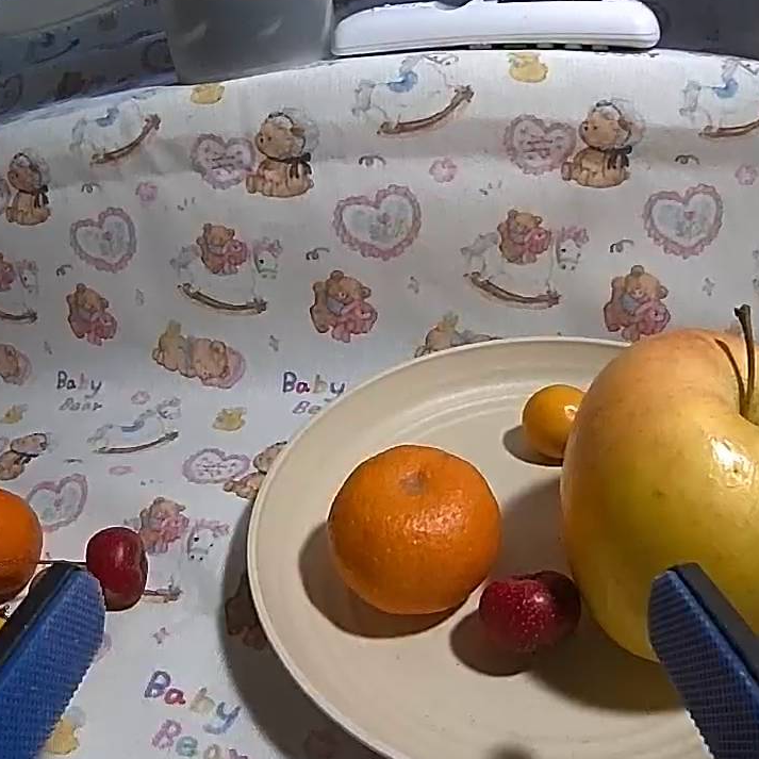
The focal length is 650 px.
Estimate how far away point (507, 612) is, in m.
0.16
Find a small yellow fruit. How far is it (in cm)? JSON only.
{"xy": [551, 407], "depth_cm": 23.5}
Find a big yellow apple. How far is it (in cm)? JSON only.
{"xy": [706, 460], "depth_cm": 13.0}
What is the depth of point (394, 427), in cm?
25.8
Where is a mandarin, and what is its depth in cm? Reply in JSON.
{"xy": [416, 517], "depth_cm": 17.2}
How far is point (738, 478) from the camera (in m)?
0.13
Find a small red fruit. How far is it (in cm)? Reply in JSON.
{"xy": [528, 614], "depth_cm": 15.8}
